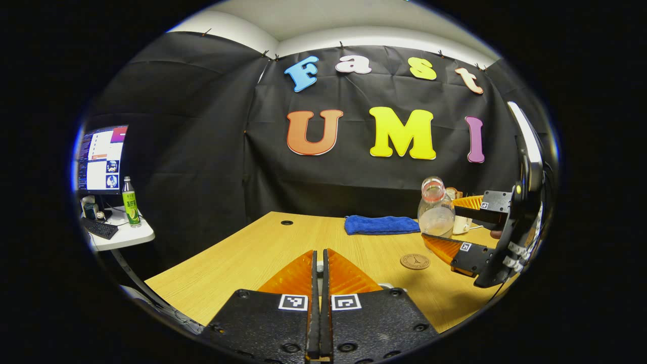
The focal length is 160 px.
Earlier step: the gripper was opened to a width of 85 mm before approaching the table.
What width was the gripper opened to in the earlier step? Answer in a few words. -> 85 mm
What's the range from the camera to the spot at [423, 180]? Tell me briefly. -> The spot at [423, 180] sits about 666 mm away.
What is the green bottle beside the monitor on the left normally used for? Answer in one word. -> Drinking
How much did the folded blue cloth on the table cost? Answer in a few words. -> Can't tell from the photo
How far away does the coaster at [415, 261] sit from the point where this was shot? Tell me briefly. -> Somewhere near 333 mm.
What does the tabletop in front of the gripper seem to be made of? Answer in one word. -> Wood
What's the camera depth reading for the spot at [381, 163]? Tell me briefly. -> Looks like 725 mm.
